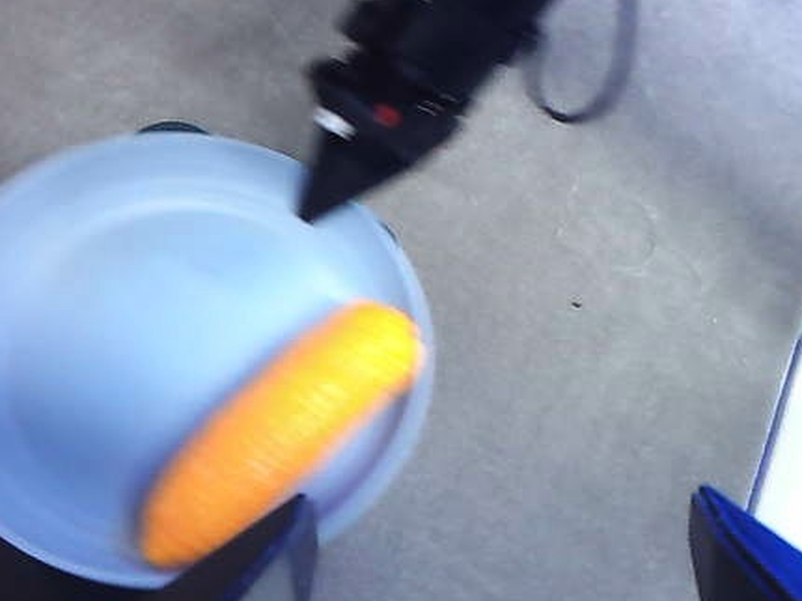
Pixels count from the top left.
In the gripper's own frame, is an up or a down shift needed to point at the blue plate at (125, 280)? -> down
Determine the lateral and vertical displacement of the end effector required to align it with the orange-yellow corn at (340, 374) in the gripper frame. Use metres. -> 0.075 meters left and 0.087 meters down
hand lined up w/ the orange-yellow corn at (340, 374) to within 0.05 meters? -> no
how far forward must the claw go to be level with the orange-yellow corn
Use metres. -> 0.236 meters
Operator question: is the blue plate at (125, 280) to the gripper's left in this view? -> yes
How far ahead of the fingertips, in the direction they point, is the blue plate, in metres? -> 0.262 meters
